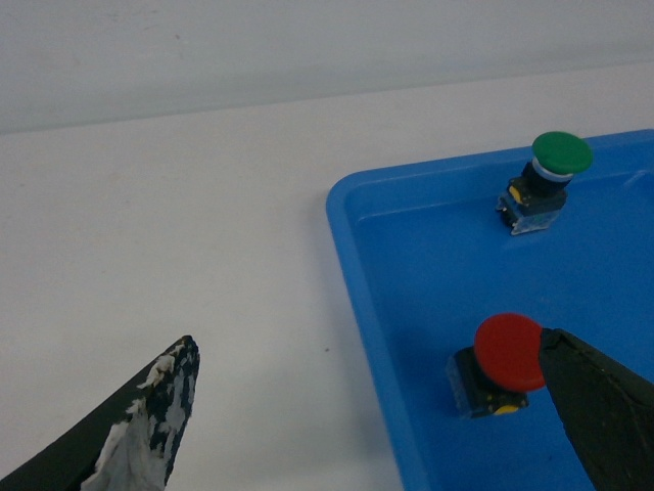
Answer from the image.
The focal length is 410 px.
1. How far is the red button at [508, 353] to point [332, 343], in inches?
4.4 inches
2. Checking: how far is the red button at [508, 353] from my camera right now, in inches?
7.5 inches
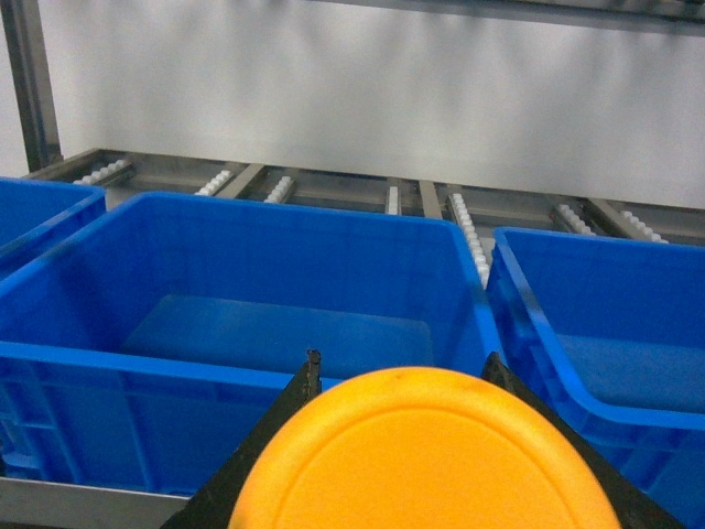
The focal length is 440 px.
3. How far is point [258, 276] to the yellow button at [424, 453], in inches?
22.6 inches
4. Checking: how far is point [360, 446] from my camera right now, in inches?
2.9 inches
